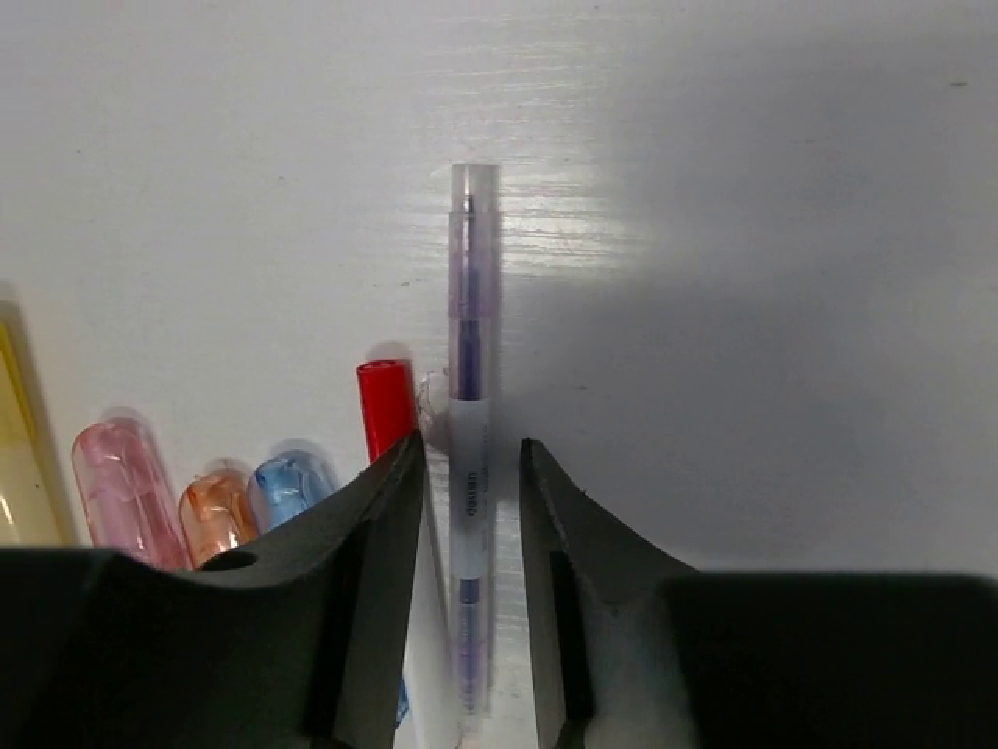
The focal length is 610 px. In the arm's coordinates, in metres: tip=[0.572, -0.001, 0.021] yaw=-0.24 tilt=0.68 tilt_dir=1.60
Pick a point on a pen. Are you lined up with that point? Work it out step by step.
Pen: pixel (473, 241)
Spot straight below the gripper: (475, 447)
Offset right in the image ≈ 0.000 m
Offset up in the image ≈ 0.050 m
Image right, in the arm's axes = (cos(yaw), sin(yaw)) = (cos(-0.24), sin(-0.24)) = (0.971, -0.238)
Image up, in the arm's axes = (-sin(yaw), cos(yaw)) = (0.238, 0.971)
Move = offset right × image right + offset up × image up = 0.000 × (0.971, -0.238) + 0.050 × (0.238, 0.971) = (0.012, 0.049) m
Target = tip + move = (0.572, -0.001) + (0.012, 0.049) = (0.584, 0.048) m
Length of the move = √(0.012² + 0.049²) = 0.050 m
Lined up (within 0.02 m)? 0.050 ≥ 0.02, so no
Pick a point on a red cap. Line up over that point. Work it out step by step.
Red cap: pixel (385, 383)
Spot straight below the gripper: (475, 447)
Offset right in the image ≈ -0.022 m
Offset up in the image ≈ 0.016 m
Image right, in the arm's axes = (cos(yaw), sin(yaw)) = (cos(-0.24), sin(-0.24)) = (0.971, -0.238)
Image up, in the arm's axes = (-sin(yaw), cos(yaw)) = (0.238, 0.971)
Move = offset right × image right + offset up × image up = -0.022 × (0.971, -0.238) + 0.016 × (0.238, 0.971) = (-0.018, 0.021) m
Target = tip + move = (0.572, -0.001) + (-0.018, 0.021) = (0.554, 0.020) m
Length of the move = √((-0.018)² + 0.021²) = 0.028 m
Lined up already (within 0.02 m)? 0.028 ≥ 0.02, so no
